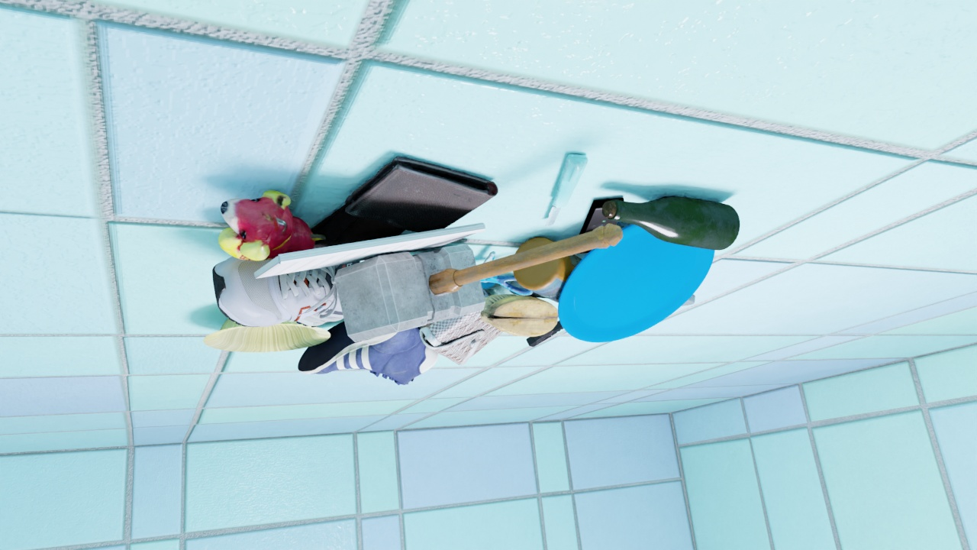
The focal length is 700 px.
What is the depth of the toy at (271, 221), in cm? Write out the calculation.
Edges: (219, 245), (307, 224)
Physical span across the line of sight ≈ 9.1 cm
Apparent span = √((307 - 219)² + (245 - 224)²) = 90 px
Depth = focal length · physical span / apparent span = 700 · 9.1 / 90 = 70.8 cm
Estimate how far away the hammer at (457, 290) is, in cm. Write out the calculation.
Edges: (343, 306), (622, 232)
Physical span across the line of sight ≈ 30.7 cm
Apparent span = √((622 - 343)² + (306 - 232)²) = 289 px
Depth = focal length · physical span / apparent span = 700 · 30.7 / 289 = 74.4 cm
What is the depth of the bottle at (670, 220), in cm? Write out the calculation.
Edges: (602, 208), (739, 229)
Physical span across the line of sight ≈ 15.5 cm
Apparent span = √((739 - 602)² + (229 - 208)²) = 139 px
Depth = focal length · physical span / apparent span = 700 · 15.5 / 139 = 78.1 cm
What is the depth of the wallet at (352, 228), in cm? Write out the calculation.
Edges: (317, 241), (404, 229)
Physical span across the line of sight ≈ 9.6 cm
Apparent span = √((404 - 317)² + (241 - 229)²) = 88 px
Depth = focal length · physical span / apparent span = 700 · 9.6 / 88 = 76.4 cm
